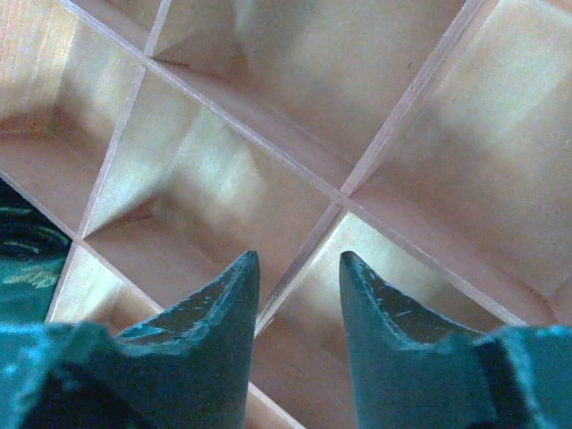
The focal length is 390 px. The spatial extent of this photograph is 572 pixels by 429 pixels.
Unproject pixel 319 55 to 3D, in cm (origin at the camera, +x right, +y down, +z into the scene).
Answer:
(1.4, -6.6, 15.9)

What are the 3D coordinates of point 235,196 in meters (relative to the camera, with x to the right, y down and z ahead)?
(-0.024, -0.009, 0.188)

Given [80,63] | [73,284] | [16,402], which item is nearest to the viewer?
[16,402]

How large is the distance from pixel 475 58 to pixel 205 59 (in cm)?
10.5

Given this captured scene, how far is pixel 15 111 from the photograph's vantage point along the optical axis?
202 mm

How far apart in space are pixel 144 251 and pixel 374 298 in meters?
0.124

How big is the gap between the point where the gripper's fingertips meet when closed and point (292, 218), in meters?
0.034

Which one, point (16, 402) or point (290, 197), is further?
point (290, 197)

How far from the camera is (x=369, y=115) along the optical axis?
0.156 m

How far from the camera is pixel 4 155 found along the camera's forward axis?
0.189m

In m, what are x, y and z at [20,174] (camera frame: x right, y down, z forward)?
(-0.125, -0.019, 0.184)

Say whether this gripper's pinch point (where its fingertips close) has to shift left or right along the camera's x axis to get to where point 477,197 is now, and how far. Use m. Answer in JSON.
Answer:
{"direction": "right", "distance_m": 0.070}

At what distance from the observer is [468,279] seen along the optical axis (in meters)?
0.112

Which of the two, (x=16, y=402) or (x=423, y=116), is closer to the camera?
(x=16, y=402)

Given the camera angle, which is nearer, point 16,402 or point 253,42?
point 16,402

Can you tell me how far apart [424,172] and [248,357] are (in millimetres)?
96

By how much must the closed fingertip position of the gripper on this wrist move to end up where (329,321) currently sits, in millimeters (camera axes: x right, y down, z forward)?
(16, 33, 34)

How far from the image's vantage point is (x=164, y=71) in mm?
133

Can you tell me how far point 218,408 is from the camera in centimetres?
7.9

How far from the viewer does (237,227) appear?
192mm

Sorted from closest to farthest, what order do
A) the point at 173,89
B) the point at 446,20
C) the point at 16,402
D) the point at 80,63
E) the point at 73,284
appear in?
the point at 16,402, the point at 446,20, the point at 173,89, the point at 73,284, the point at 80,63

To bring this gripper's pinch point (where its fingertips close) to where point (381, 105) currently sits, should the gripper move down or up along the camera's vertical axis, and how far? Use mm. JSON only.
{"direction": "up", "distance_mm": 62}

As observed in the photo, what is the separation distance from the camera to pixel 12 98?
0.645 ft

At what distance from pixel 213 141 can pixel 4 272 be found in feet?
0.343

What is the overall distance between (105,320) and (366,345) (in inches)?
7.96

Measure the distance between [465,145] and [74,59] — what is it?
20.1 centimetres

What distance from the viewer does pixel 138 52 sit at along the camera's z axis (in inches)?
5.31
